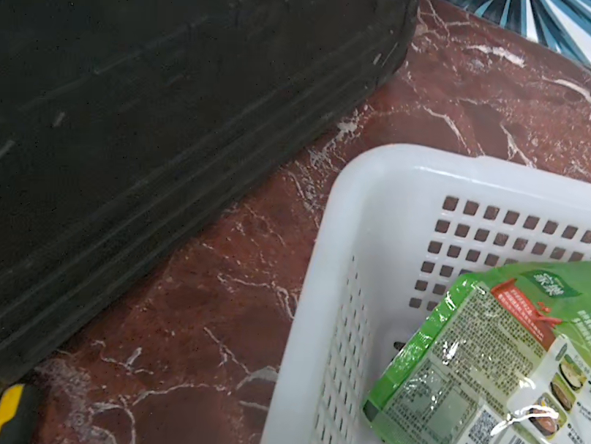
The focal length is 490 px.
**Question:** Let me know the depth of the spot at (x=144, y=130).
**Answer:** Maybe 8.7 in.

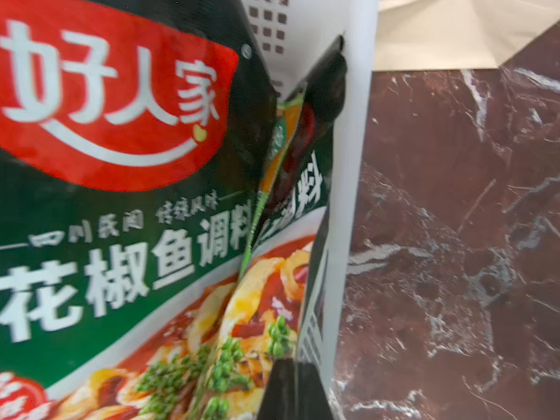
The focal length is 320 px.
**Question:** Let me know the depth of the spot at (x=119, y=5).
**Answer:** Maybe 4.4 in.

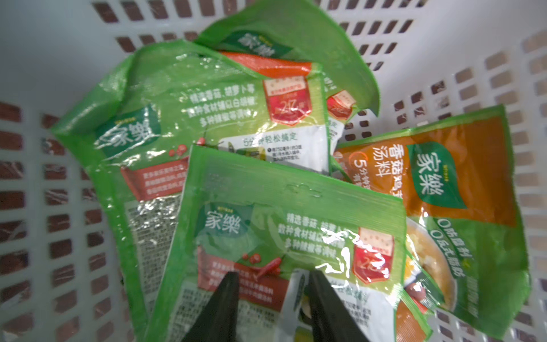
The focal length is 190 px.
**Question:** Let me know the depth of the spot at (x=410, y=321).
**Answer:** Maybe 4.8 in.

